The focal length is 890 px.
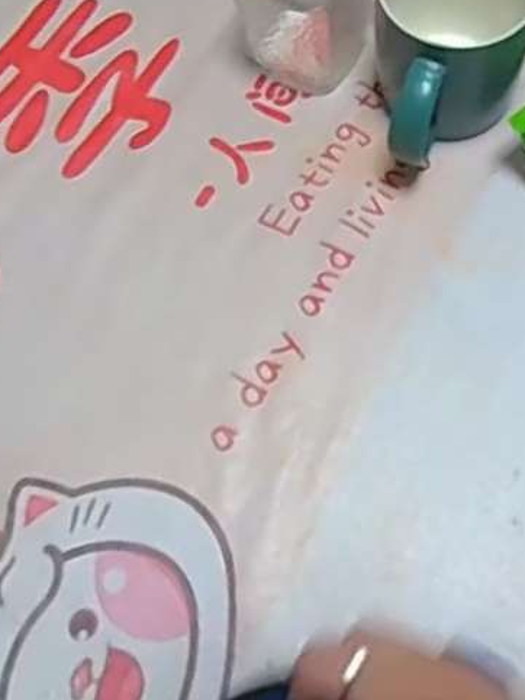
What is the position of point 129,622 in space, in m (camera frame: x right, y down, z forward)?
(-0.056, 0.117, 0.423)

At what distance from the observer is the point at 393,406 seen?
1.446ft

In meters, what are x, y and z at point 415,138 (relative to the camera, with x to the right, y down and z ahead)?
(0.077, -0.107, 0.438)

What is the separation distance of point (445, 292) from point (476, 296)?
1.6cm

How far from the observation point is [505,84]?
0.459 m

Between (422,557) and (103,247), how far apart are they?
0.229m

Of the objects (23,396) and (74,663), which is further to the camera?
(23,396)

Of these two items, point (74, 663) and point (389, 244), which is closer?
point (74, 663)

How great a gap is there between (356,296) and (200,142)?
132 millimetres

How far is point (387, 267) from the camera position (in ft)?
1.527

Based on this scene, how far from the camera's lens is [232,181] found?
19.50 inches

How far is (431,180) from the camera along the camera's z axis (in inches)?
18.94

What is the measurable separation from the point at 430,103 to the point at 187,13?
0.194 meters

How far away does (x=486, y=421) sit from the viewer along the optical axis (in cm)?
43.3

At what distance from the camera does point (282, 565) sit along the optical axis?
1.383ft

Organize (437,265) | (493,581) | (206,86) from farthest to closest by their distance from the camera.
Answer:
(206,86), (437,265), (493,581)

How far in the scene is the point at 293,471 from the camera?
437 mm

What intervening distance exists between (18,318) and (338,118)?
20.6 cm

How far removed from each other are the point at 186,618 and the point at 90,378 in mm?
123

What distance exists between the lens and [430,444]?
1.418 ft

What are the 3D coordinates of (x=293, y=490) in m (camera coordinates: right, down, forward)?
(0.016, 0.064, 0.433)

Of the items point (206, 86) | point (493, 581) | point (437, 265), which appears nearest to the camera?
point (493, 581)
